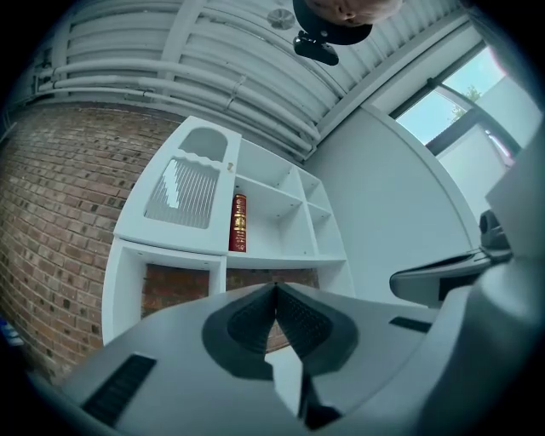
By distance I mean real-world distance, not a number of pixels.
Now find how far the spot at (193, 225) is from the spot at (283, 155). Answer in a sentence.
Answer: The spot at (283, 155) and the spot at (193, 225) sit about 58.0 inches from each other.
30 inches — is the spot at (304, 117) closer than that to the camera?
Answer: No.
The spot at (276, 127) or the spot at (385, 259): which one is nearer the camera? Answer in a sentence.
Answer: Between the spot at (276, 127) and the spot at (385, 259), the one that comes first in depth is the spot at (385, 259).
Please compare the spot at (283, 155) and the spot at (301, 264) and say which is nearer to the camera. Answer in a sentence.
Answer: Of the spot at (283, 155) and the spot at (301, 264), nearest the camera position is the spot at (301, 264).
